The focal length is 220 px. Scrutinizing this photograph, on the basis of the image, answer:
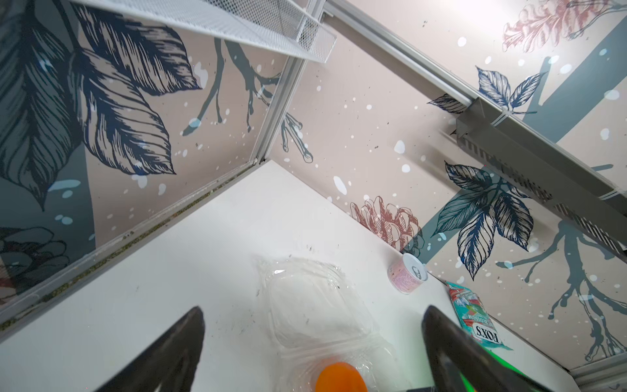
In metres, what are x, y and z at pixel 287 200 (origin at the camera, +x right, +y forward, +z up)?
(-0.067, 0.597, -0.021)

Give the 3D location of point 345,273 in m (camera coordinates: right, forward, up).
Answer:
(0.077, 0.510, -0.177)

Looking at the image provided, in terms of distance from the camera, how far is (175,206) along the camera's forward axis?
0.48m

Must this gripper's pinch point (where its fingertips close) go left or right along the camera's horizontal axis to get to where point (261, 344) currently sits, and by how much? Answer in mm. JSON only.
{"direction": "left", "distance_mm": 75}

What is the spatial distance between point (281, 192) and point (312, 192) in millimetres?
116

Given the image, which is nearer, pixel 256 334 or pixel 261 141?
pixel 256 334

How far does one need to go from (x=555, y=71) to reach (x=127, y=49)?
756 millimetres

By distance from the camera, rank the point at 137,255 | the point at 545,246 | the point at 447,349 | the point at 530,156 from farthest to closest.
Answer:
1. the point at 545,246
2. the point at 530,156
3. the point at 137,255
4. the point at 447,349

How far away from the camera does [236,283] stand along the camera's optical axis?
372mm

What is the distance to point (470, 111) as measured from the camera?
462 mm

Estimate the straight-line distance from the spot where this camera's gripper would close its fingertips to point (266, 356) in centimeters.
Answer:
28.9

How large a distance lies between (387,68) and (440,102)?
15.2cm

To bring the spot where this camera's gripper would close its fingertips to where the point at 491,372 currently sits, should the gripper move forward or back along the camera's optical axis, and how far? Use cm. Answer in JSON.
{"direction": "back", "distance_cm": 3.4}

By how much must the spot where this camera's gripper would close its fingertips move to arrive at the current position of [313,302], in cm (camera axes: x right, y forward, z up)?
(0.3, 32.1, -14.6)

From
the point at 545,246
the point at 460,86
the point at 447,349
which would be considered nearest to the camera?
the point at 447,349

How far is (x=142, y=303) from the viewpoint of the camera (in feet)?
0.96

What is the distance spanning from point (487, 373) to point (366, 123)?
605 millimetres

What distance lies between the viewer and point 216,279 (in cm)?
36.0

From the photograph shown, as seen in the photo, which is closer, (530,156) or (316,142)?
(530,156)

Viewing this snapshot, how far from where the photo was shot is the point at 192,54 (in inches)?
12.41

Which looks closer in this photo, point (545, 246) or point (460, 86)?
point (460, 86)

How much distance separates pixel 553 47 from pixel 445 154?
0.885 ft

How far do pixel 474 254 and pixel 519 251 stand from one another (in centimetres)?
10.7

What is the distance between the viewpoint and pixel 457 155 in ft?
1.91

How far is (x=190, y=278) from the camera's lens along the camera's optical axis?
0.34 meters

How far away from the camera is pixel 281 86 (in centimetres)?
60.4

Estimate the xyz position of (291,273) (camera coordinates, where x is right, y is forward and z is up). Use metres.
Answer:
(-0.042, 0.438, -0.152)
